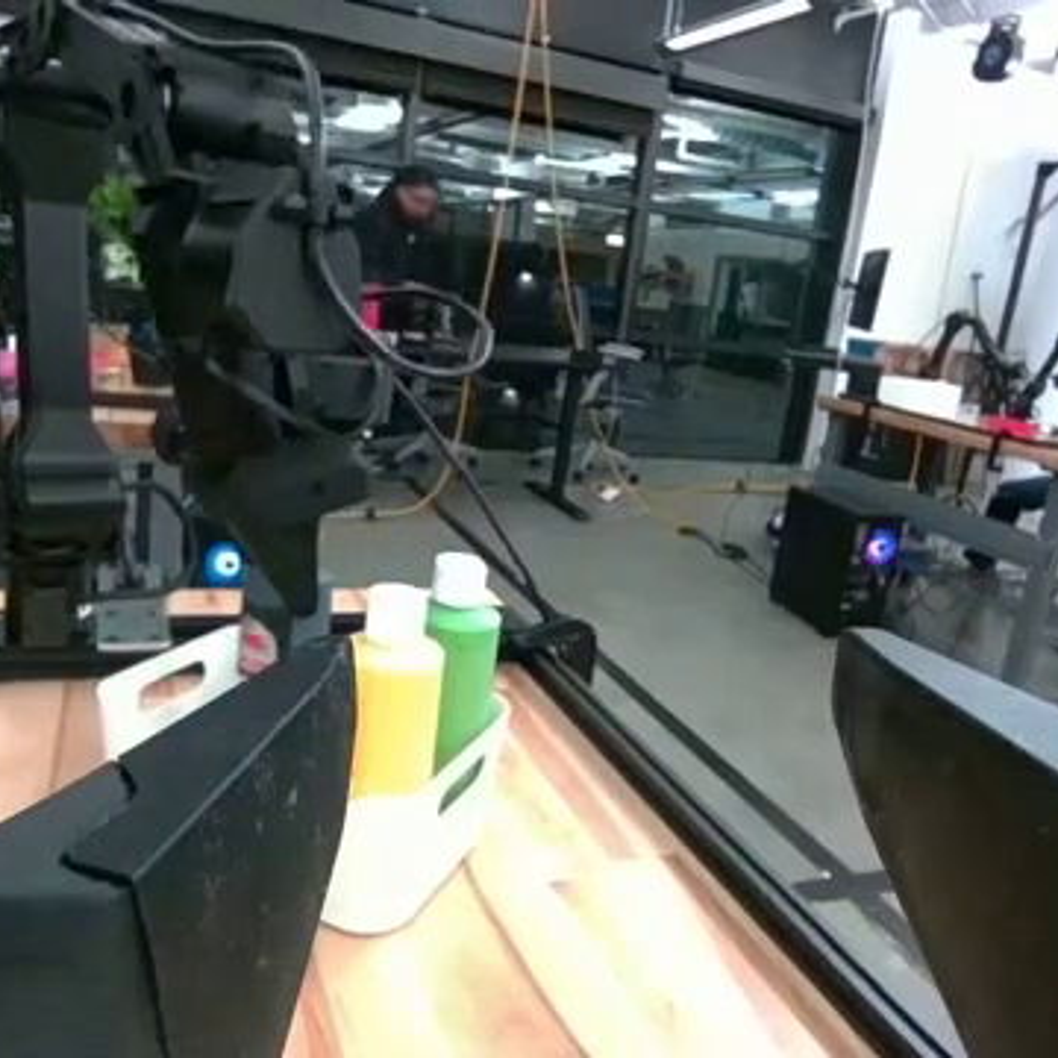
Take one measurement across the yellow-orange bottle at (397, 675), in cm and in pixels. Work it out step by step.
Actual size ≈ 9.5 cm
Endpoints: (395, 792), (399, 587)
Apparent size = sqrt((399 - 395)^2 + (792 - 587)^2) = 205 px
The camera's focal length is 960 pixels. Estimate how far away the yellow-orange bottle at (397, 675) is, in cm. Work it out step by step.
Distance = focal length * actual size / apparent size = 960 * 9.5 / 205 = 44.5 cm
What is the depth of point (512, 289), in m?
4.981
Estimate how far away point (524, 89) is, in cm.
482.8
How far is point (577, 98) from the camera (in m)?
5.003
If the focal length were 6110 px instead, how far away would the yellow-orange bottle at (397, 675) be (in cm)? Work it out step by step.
Distance = focal length * actual size / apparent size = 6110 * 9.5 / 205 = 283.1 cm
